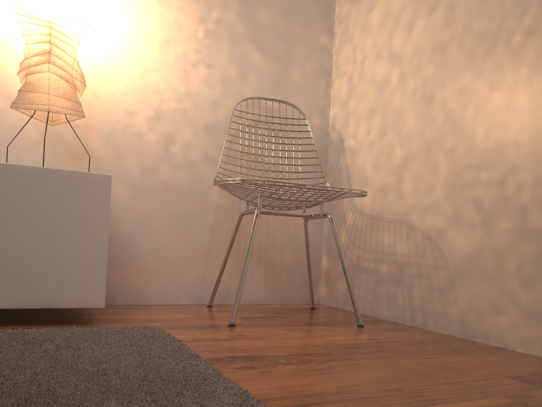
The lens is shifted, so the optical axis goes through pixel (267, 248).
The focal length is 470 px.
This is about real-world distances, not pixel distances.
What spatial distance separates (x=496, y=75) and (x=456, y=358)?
86cm

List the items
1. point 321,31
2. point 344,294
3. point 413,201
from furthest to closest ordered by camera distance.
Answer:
point 321,31 > point 344,294 > point 413,201

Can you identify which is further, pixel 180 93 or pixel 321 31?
pixel 321 31

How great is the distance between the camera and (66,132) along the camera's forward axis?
173 centimetres

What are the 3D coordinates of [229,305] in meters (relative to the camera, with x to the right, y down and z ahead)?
(-0.16, 0.24, 1.98)

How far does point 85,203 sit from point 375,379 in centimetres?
93

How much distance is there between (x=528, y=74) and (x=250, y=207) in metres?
1.14

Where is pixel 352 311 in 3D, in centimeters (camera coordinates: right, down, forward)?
(36, 27, 200)

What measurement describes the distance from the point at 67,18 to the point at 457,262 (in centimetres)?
147

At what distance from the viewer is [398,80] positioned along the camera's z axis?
1804 mm

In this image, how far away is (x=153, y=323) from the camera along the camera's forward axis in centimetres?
146

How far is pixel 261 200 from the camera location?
5.34ft

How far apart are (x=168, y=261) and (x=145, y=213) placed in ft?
0.71

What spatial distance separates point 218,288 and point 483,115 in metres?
1.19

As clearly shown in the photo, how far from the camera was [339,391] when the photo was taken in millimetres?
847

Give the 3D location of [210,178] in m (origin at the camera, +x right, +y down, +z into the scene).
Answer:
(-0.24, -0.30, 1.98)

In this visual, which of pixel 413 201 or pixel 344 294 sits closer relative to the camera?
pixel 413 201

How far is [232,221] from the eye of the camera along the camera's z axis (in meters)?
2.03

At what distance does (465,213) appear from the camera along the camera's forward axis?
1.49 meters

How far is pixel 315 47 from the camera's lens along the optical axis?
7.17ft

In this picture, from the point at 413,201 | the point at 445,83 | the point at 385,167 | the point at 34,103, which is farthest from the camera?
the point at 385,167

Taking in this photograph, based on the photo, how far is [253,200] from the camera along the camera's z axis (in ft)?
5.78

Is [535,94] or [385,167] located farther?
[385,167]
